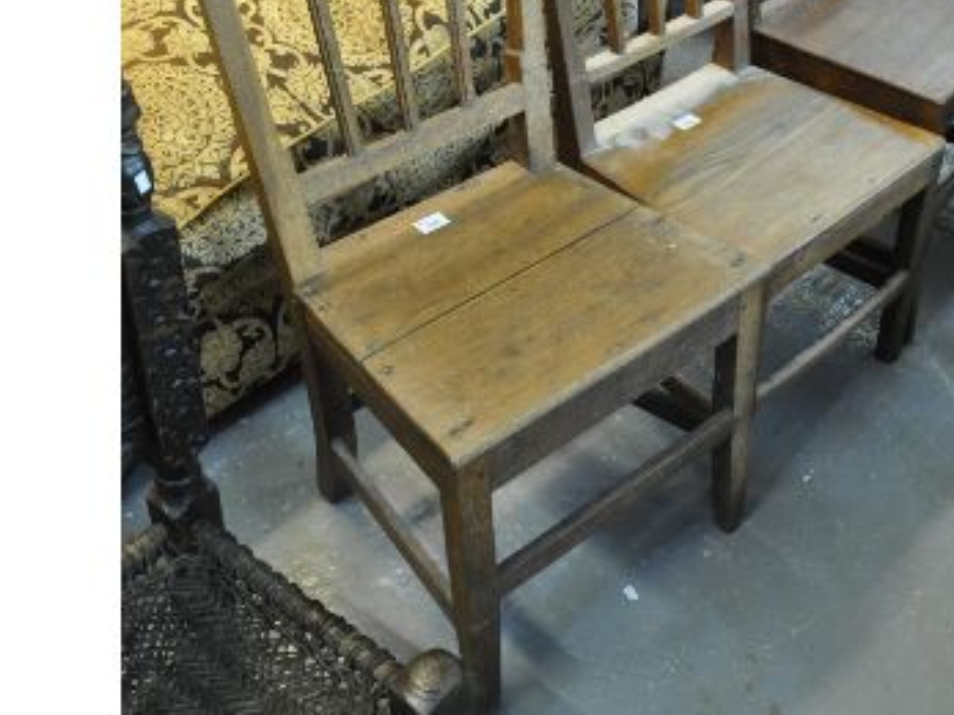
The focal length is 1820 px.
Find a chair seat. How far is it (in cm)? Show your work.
Location: (504, 312)
Opposite edges: (323, 339), (746, 262)
Size in the image = sqrt((746 - 323)^2 + (339 - 262)^2) = 430 px
Actual size ≈ 47.9 cm
Depth = focal length * actual size / size in the image = 1820 * 47.9 / 430 = 202.7 cm
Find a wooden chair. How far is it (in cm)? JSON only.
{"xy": [727, 105], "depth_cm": 244.5}
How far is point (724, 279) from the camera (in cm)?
208.7
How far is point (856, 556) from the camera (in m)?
2.323
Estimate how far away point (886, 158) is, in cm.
234.6
